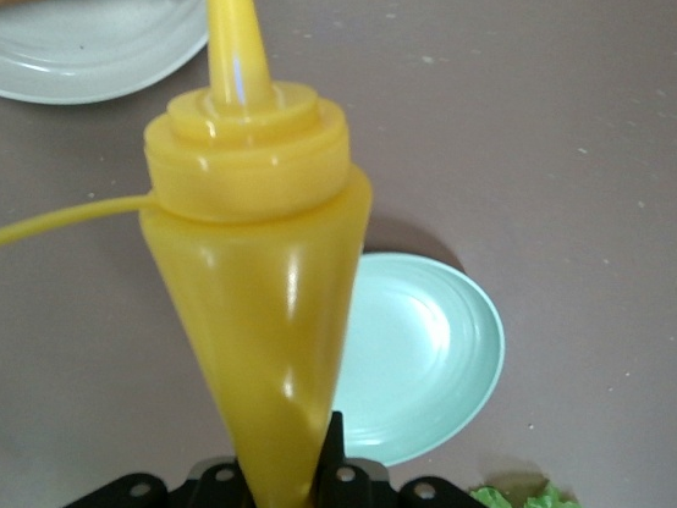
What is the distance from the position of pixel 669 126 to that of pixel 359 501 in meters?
0.325

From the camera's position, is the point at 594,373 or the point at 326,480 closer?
the point at 326,480

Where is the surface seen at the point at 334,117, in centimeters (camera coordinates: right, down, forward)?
(-0.2, -7.3, 25.5)

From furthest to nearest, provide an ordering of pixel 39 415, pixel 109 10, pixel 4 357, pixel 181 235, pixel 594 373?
1. pixel 594 373
2. pixel 39 415
3. pixel 4 357
4. pixel 109 10
5. pixel 181 235

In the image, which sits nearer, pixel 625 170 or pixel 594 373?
pixel 625 170

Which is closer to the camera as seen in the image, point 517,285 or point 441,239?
point 441,239

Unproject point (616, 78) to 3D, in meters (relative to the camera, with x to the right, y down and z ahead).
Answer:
(0.168, -0.106, 0.290)

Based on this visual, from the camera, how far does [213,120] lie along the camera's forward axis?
0.120 m

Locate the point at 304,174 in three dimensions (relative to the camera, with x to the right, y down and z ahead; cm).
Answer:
(-0.9, -2.2, 12.9)

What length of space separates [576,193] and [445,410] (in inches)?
7.51

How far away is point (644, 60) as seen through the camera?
0.944 ft

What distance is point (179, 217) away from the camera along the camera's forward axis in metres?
0.112

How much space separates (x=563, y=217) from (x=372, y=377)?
0.180 meters

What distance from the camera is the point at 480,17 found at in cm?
26.1

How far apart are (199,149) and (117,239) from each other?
0.201 metres

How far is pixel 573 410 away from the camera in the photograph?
0.425 m

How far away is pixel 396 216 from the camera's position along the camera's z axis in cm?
30.7

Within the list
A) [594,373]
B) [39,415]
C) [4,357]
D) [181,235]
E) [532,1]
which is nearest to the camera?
[181,235]

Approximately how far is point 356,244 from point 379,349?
13.1cm

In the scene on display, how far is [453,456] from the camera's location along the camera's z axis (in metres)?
0.428

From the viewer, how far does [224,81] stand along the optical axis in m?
0.125

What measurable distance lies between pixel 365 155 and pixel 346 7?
79mm

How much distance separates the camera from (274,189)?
0.121 metres
